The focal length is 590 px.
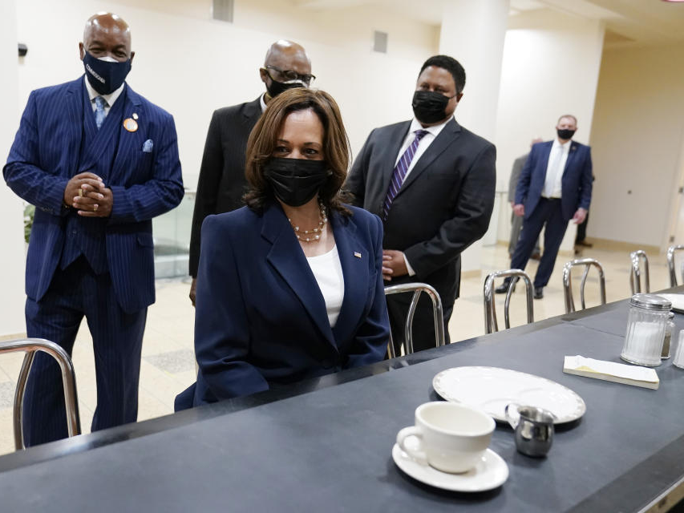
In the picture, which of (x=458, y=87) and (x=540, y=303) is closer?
(x=458, y=87)

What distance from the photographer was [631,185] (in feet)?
32.0

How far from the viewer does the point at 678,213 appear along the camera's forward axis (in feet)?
31.3

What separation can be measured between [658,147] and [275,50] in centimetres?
886

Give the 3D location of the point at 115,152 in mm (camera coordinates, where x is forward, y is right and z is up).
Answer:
(2022, -776, 356)

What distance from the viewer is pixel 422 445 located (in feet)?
3.02

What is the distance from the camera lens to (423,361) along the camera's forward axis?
1.44 metres

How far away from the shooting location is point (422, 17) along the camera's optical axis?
29.4 feet

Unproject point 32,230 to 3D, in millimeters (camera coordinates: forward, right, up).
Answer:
(2021, -1063, 89)

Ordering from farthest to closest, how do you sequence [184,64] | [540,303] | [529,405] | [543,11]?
1. [543,11]
2. [184,64]
3. [540,303]
4. [529,405]

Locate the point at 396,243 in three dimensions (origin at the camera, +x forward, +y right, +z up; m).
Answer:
(2.47, 0.23, 0.06)

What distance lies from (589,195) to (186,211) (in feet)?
12.7

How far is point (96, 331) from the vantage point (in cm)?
204

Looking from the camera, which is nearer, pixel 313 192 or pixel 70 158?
pixel 313 192

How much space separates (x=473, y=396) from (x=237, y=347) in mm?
566

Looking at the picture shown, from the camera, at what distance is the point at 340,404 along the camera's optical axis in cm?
116

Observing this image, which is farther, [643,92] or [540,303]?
[643,92]

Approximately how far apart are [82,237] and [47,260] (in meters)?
0.13

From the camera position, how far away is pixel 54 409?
197 centimetres

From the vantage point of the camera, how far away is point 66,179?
1938mm

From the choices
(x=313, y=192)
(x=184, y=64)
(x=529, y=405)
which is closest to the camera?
(x=529, y=405)

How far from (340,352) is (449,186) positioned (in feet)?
3.50

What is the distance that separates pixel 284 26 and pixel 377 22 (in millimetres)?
1707
